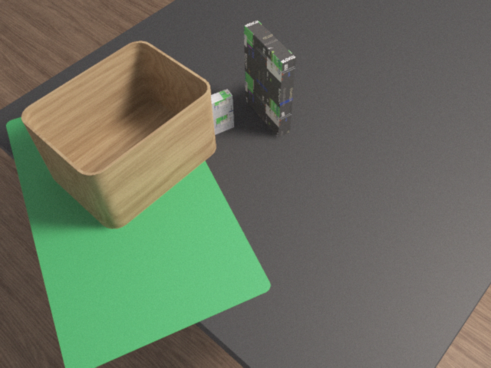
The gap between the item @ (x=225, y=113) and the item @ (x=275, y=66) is 0.059 m.
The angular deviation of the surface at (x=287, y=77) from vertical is 0°.
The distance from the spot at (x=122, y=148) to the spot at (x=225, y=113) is 0.218 m.
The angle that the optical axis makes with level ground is 54°.
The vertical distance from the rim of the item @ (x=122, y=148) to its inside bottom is 0.155 m.
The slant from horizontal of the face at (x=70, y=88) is 89°.
